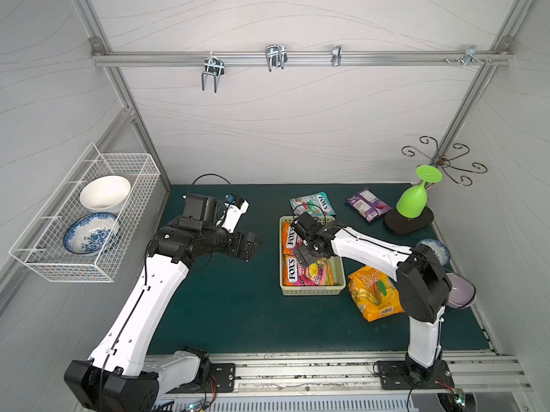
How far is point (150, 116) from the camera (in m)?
0.993
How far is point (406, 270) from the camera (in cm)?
49.9
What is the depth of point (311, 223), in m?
0.742
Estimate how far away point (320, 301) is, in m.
0.892
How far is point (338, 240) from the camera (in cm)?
63.5
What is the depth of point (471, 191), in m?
0.795
